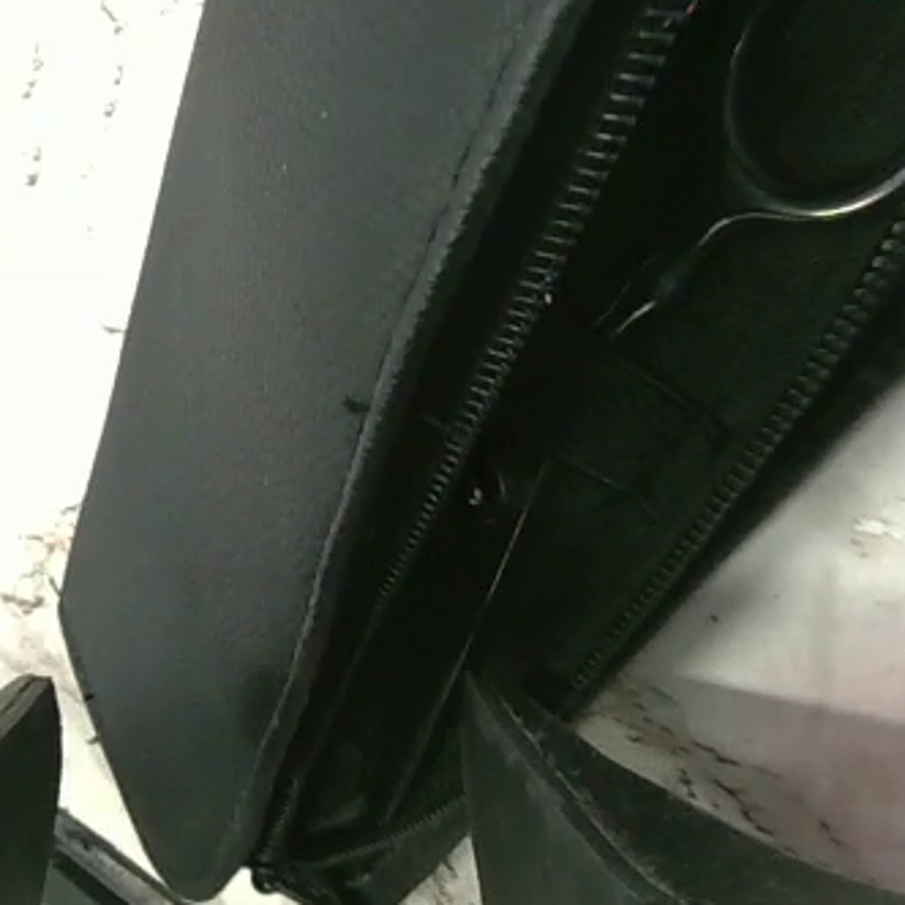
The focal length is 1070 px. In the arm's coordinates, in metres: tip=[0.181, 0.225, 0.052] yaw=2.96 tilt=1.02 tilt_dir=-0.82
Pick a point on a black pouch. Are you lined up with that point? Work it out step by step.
Black pouch: pixel (571, 203)
Spot straight below the gripper: (278, 691)
Gap right in the picture: about 0.042 m
Gap up in the picture: about 0.066 m
Picture right, in the arm's axes = (cos(yaw), sin(yaw)) = (cos(2.96), sin(2.96)) = (-0.984, 0.181)
Picture up, in the arm's axes = (-sin(yaw), cos(yaw)) = (-0.181, -0.984)
Move = gap right * picture right + gap up * picture up = 0.042 * (-0.984, 0.181) + 0.066 * (-0.181, -0.984) = (-0.053, -0.057) m
Target = tip + move = (0.181, 0.225) + (-0.053, -0.057) = (0.128, 0.168) m
Distance to move = sqrt((-0.053)^2 + (-0.057)^2) = 0.078 m
Lined up (within 0.02 m)? 0.078 >= 0.02, so no
